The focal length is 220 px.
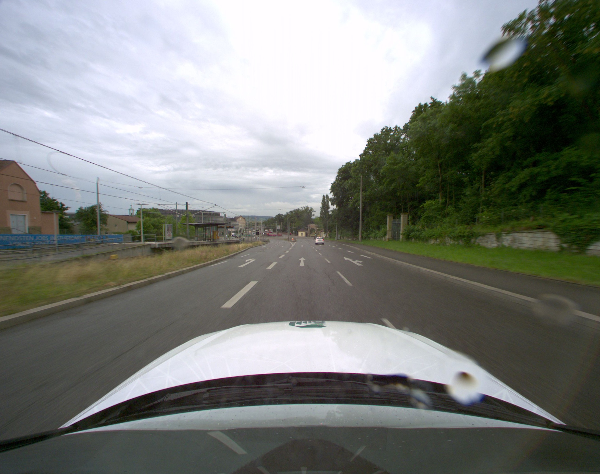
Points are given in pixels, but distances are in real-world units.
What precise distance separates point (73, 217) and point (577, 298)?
7483 cm

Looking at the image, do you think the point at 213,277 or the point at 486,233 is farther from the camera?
the point at 486,233

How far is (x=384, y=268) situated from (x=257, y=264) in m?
7.13

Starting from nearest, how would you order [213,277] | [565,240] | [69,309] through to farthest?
[69,309] < [213,277] < [565,240]

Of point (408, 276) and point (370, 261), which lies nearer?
point (408, 276)

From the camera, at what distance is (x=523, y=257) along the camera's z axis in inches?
380

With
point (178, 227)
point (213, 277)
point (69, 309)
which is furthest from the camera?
point (178, 227)

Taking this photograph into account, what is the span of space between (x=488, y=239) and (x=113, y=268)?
819 inches

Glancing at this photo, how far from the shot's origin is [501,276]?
24.5ft

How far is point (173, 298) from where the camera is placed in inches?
223

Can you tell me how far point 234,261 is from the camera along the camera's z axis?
15.2 metres

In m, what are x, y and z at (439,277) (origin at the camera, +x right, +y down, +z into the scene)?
(4.91, 1.50, 8.11)

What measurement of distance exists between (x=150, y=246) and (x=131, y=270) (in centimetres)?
1465

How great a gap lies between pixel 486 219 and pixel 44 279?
23.1 metres

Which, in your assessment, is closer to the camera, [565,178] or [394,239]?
[565,178]

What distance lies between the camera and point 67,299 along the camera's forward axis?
5443mm

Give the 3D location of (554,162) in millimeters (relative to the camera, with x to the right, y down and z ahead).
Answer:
(13809, -4009, 12408)

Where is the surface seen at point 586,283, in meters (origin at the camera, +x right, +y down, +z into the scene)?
(7.47, 1.25, 5.95)

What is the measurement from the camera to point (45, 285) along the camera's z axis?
6406 millimetres

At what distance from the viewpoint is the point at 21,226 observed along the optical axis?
35696 millimetres

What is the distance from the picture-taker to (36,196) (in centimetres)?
3844

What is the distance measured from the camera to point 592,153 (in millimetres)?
9741

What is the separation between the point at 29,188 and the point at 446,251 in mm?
59730
